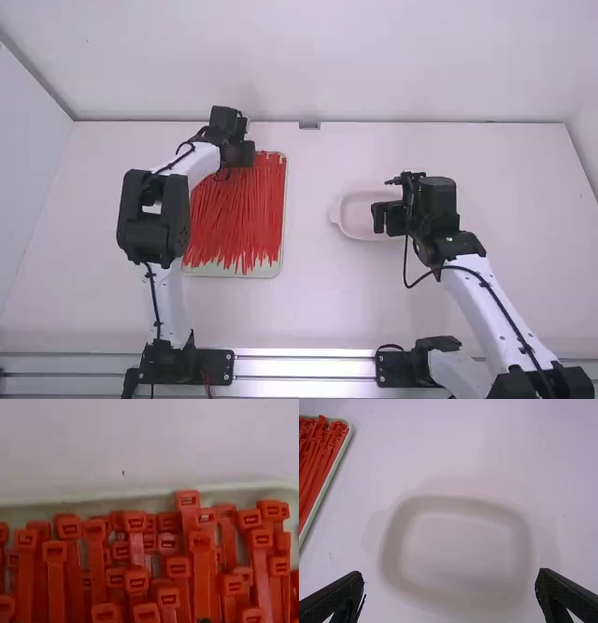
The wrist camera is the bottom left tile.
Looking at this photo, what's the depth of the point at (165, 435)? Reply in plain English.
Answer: Relative to the camera, the point at (165, 435) sits at a depth of 6.6 inches.
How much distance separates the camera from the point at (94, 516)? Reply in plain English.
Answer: Seen from the camera, the point at (94, 516) lies at a depth of 5.7 inches.
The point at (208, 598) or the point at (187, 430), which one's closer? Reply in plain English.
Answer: Of the two, the point at (187, 430) and the point at (208, 598), the one nearest the camera is the point at (208, 598).
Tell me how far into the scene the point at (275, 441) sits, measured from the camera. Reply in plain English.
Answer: Measured from the camera, the point at (275, 441) is 7.0 inches away.
